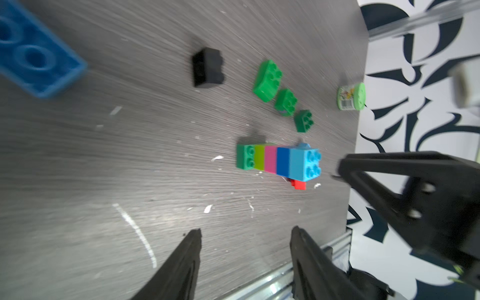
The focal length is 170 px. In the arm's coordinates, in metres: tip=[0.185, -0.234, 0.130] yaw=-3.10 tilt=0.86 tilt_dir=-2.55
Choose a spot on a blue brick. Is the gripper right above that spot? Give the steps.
Blue brick: at (304, 170)
Where the gripper would land: (168, 190)
Error right in the image ≈ 0.104 m
Error up in the image ≈ 0.020 m
Image right, in the arm's axes = (cos(yaw), sin(yaw)) = (cos(-3.10), sin(-3.10)) = (-0.999, -0.042)
Image up, in the arm's axes = (-sin(yaw), cos(yaw)) = (0.042, -0.999)
Move = error right · image right + error up · image up = 0.104 · (-0.999, -0.042) + 0.020 · (0.042, -0.999) = (-0.103, -0.024) m
Goal = tip + move = (0.185, -0.234) + (-0.103, -0.024) = (0.082, -0.258) m
Distance to move = √((-0.103)² + (-0.024)²) = 0.106 m
Lined up (within 0.02 m)? 0.106 ≥ 0.02, so no
